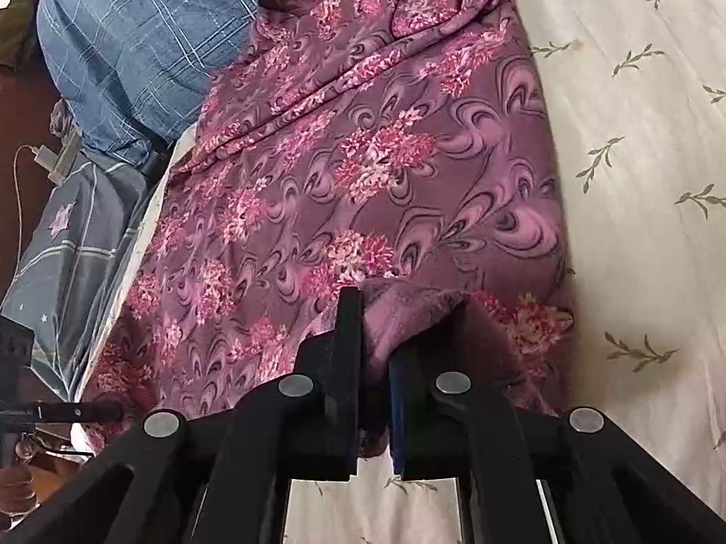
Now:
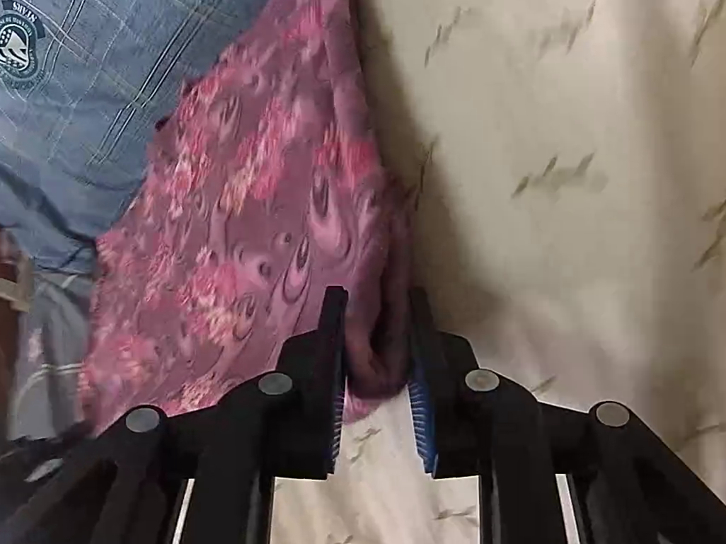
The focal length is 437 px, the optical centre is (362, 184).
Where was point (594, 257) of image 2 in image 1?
[722, 269]
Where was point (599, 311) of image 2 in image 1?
[717, 311]
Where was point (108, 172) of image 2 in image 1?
[197, 74]
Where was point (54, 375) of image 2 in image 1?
[73, 253]
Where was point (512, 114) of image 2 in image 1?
[682, 143]
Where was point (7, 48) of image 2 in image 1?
out of view
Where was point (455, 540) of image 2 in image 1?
hidden
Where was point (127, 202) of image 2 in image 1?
[204, 109]
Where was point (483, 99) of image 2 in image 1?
[660, 123]
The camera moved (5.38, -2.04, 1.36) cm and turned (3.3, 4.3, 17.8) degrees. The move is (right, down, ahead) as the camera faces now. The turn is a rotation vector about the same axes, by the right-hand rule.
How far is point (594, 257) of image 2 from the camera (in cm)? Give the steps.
Same point in image 1: (722, 269)
Lens distortion: too large to triangulate
Estimated depth ≈ 9.7 cm
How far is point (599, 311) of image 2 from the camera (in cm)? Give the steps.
Same point in image 1: (717, 311)
Lens distortion: too large to triangulate
Estimated depth ≈ 9.2 cm
